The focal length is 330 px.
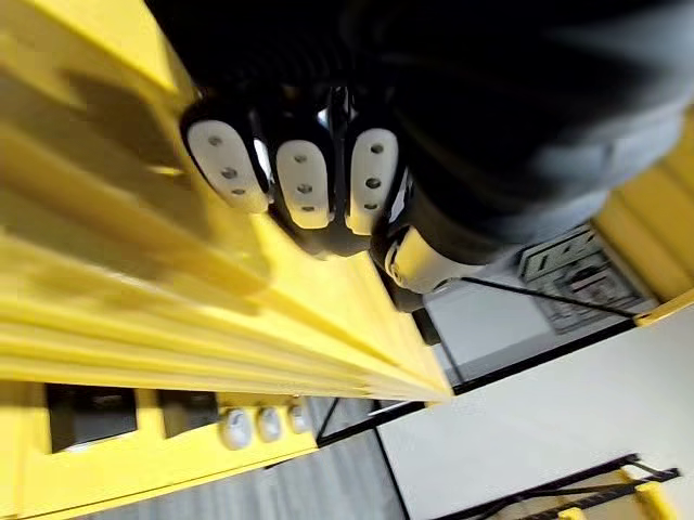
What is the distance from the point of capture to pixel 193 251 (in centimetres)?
11.2

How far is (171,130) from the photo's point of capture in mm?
118

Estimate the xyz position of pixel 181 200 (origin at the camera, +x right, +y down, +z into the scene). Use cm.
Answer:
(-5.8, -2.3, 10.9)

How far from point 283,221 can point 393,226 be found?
91mm

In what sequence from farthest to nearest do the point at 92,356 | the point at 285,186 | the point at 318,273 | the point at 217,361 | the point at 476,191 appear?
the point at 318,273 > the point at 217,361 > the point at 92,356 > the point at 285,186 > the point at 476,191

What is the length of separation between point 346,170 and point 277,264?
3.08 inches

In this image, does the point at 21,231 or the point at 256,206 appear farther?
the point at 256,206

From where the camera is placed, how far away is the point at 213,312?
0.12 metres

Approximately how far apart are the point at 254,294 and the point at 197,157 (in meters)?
0.07

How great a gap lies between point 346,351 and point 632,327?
38.21 inches

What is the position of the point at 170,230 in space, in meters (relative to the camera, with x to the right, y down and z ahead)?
(-0.058, -0.012, 0.102)

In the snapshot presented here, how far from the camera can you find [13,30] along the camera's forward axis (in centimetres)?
8.3

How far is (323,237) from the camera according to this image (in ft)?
0.58

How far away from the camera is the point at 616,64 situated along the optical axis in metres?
0.04

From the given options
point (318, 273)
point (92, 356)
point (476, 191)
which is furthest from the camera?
point (318, 273)

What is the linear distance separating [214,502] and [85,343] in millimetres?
1085

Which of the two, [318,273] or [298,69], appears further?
[318,273]

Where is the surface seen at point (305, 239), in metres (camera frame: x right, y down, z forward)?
(-0.031, -0.018, 0.198)

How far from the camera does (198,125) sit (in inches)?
2.89

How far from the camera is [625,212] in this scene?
844mm

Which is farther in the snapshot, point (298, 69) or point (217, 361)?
point (217, 361)

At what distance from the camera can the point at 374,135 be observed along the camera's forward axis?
7.5 cm
